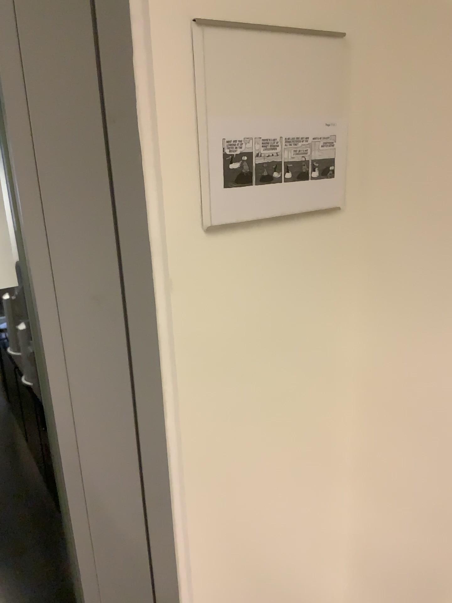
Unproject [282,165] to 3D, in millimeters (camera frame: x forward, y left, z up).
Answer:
(616, -70, 159)

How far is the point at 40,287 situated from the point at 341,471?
1.87ft

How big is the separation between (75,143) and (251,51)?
222 mm

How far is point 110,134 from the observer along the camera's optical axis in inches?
20.4

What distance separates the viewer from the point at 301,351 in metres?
0.72

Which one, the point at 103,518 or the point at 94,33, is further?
the point at 103,518

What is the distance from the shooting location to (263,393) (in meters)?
0.70

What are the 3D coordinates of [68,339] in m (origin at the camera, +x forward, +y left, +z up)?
(0.55, 0.17, -0.05)

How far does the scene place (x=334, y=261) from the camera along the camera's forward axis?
0.71 m

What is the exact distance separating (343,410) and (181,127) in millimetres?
499

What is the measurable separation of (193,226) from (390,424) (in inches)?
16.4

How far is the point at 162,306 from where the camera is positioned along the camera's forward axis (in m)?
0.57

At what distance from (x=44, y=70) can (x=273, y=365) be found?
0.44m

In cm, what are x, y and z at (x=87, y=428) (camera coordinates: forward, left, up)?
(58, 16, -15)

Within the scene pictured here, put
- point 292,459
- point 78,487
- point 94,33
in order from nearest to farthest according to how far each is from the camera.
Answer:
point 94,33 < point 78,487 < point 292,459

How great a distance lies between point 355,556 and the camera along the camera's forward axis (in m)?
0.86

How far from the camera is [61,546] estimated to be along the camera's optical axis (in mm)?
2102

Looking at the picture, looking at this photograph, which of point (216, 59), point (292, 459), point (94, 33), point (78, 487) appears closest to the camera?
point (94, 33)

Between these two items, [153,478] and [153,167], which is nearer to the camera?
[153,167]

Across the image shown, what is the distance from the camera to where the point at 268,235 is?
25.1 inches

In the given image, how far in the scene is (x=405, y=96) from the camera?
2.00 feet

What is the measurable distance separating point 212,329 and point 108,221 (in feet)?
0.60

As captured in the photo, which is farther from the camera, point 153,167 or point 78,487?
point 78,487
